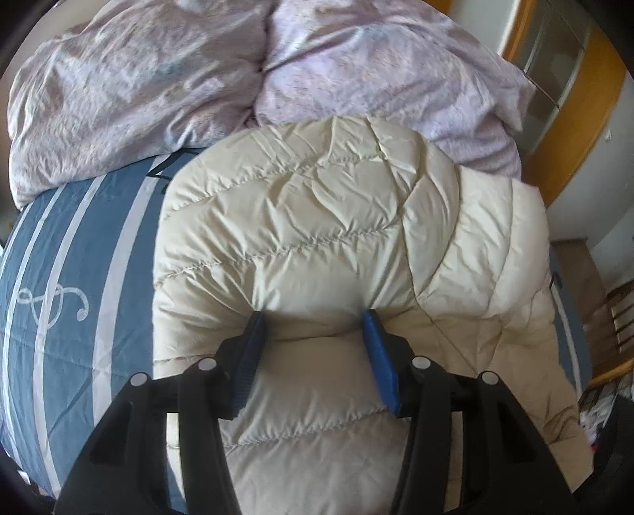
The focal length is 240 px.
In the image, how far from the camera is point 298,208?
10.6 cm

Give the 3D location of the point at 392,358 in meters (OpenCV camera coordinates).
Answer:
(0.027, 0.036, 0.078)

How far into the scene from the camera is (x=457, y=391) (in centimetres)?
6.1

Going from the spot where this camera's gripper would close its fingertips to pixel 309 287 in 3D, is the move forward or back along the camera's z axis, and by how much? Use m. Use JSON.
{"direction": "back", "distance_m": 0.024}

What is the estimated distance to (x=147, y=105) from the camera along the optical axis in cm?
25.7

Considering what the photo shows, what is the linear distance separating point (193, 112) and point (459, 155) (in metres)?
0.45

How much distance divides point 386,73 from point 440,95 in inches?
3.73

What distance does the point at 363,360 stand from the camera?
4.10 inches

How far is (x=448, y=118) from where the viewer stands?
0.31 metres

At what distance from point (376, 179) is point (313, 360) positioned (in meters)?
0.09

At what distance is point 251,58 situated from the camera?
0.28 meters

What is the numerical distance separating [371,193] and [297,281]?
0.05 meters

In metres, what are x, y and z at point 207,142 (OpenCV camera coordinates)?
(-0.172, -0.182, 0.328)

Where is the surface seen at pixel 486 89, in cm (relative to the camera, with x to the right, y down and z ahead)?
(28.9, -28.6, 26.0)

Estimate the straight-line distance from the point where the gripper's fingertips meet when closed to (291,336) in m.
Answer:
0.02

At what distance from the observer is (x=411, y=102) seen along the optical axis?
297 millimetres

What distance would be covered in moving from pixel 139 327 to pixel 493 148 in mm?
613

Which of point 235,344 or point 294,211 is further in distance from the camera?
point 294,211

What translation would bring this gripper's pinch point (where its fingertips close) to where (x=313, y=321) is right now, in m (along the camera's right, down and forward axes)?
(-0.001, -0.005, -0.019)

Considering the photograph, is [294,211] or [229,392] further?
[294,211]

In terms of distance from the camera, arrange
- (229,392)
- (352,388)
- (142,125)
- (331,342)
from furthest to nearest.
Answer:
(142,125) > (331,342) > (352,388) > (229,392)

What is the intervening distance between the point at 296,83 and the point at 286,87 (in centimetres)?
1.7

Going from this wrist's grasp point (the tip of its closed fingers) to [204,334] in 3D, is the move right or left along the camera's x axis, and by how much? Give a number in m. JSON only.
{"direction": "left", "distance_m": 0.049}

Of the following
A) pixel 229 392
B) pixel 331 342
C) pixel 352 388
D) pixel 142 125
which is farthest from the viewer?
pixel 142 125

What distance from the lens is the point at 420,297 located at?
0.399ft

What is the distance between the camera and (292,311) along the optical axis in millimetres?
109
